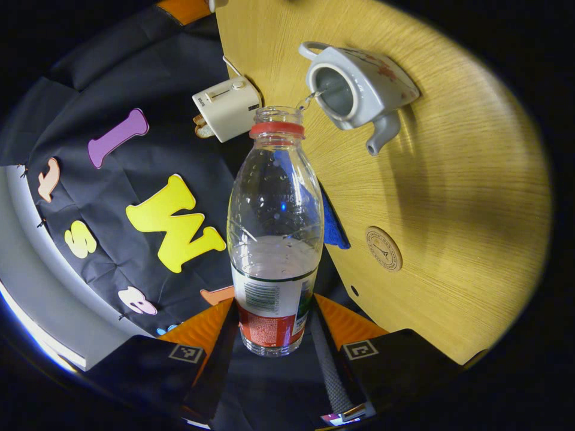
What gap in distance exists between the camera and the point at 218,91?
0.336m

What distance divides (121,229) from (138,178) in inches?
10.84

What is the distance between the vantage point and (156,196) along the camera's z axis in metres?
0.595

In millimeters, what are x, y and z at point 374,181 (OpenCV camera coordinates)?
(124, -56, 250)

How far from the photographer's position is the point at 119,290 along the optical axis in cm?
65.6

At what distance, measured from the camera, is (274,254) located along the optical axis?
0.300ft

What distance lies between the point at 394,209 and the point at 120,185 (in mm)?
914

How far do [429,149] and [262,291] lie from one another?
0.184 m

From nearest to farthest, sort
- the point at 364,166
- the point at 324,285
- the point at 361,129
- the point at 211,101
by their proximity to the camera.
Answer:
the point at 361,129 → the point at 364,166 → the point at 211,101 → the point at 324,285

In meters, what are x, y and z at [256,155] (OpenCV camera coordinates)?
(-0.016, -0.036, 0.096)

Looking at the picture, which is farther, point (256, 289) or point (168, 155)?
point (168, 155)

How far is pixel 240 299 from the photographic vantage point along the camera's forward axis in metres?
0.104

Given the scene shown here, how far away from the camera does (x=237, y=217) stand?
0.315 ft

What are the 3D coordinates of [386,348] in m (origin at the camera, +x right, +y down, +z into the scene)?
(0.047, 0.068, 0.058)

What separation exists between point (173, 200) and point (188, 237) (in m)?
0.167

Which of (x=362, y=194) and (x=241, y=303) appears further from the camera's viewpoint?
(x=362, y=194)

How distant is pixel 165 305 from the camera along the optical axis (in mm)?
706

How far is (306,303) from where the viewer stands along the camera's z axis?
0.108 metres

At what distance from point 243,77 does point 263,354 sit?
0.591 m

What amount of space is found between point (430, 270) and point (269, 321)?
243 mm

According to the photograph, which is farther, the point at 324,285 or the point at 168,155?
the point at 324,285

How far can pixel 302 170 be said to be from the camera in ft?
0.321

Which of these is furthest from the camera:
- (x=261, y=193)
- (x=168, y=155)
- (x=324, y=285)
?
(x=324, y=285)
